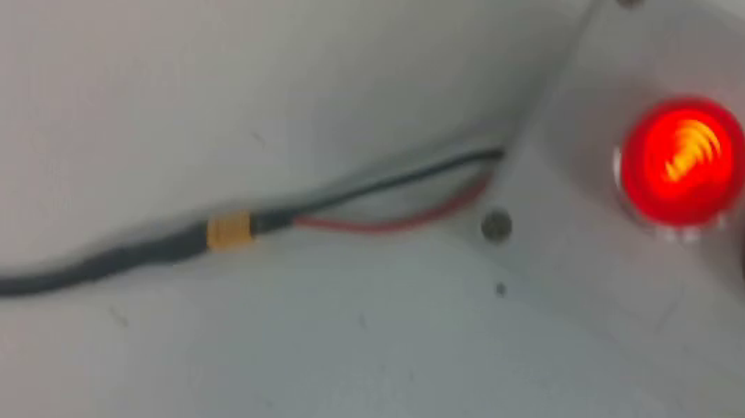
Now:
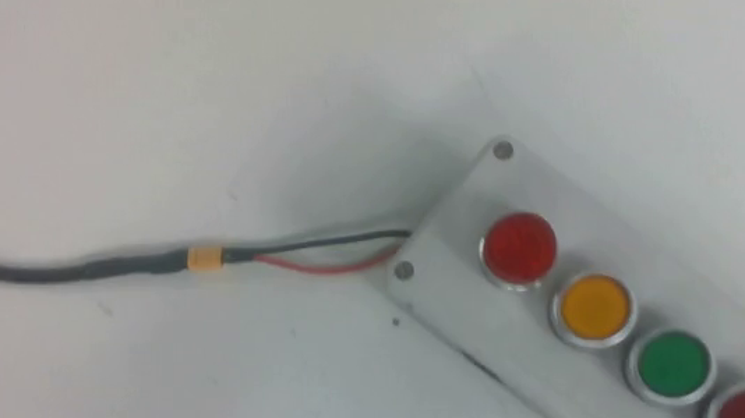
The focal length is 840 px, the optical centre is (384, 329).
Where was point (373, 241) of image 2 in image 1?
[455, 172]
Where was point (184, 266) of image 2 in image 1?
[205, 247]
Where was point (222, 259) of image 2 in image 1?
[252, 230]
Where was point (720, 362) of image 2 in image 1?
out of view
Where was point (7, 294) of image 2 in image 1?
[1, 310]
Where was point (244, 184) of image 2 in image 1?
[266, 119]
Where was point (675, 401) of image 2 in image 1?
out of view
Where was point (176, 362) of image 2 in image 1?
[215, 375]
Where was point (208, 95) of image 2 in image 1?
[201, 1]
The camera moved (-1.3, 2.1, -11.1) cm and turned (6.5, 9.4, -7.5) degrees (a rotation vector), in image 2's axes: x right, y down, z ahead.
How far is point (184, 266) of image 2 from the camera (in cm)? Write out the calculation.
Match in image 1: (205, 247)
Lens distortion: small
Corrected for the turn = (205, 247) rotated by (-6.5, -9.4, 7.5) degrees = (63, 308)
Parallax in x = 63 - 184 = -121 px
Pixels from centre = 63 - 384 = -321 px
Depth = (focal length * move right - pixels from centre * move ahead) / parallax = (840 * (-1.3) - (-321) * (-11.1)) / (-121) = (-1092 - 3563.1) / (-121) = -4655.1 / (-121) = 38.5 cm
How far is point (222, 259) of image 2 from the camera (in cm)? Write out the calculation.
Match in image 1: (252, 230)
Lens distortion: small
Corrected for the turn = (252, 230) rotated by (-6.5, -9.4, 7.5) degrees = (116, 298)
Parallax in x = 116 - 222 = -106 px
Pixels from centre = 116 - 384 = -268 px
Depth = (focal length * move right - pixels from centre * move ahead) / parallax = (840 * (-1.3) - (-268) * (-11.1)) / (-106) = (-1092 - 2974.8) / (-106) = -4066.8 / (-106) = 38.4 cm
